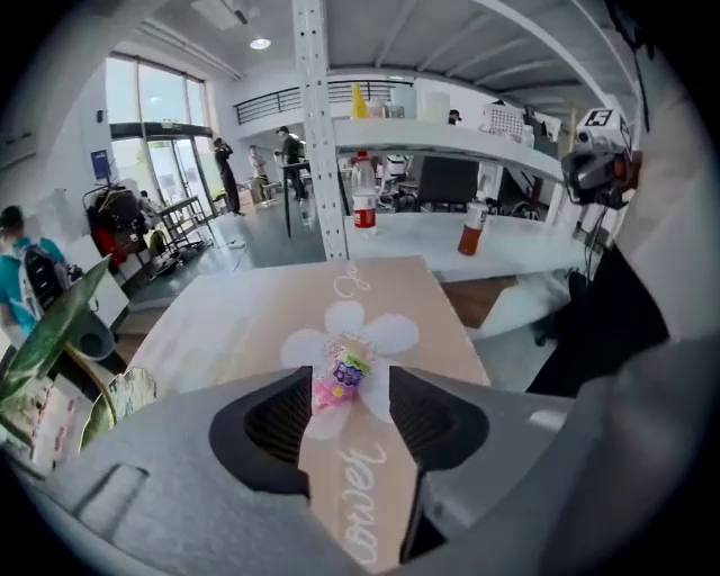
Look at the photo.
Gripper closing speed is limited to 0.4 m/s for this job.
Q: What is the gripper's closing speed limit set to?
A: 0.4 m/s
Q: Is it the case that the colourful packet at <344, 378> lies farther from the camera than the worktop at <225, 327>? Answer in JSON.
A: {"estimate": false}
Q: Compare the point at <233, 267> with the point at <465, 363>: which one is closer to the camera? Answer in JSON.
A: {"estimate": "point at <465, 363>"}
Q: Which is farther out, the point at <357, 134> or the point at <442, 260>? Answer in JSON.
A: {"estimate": "point at <442, 260>"}
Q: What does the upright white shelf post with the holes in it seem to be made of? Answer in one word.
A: Metal
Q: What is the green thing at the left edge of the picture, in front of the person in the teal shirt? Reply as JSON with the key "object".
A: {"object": "plant leaf"}
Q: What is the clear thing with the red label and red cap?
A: It is a plastic drink bottle.
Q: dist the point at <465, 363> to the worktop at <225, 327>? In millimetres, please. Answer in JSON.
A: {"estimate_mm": 348}
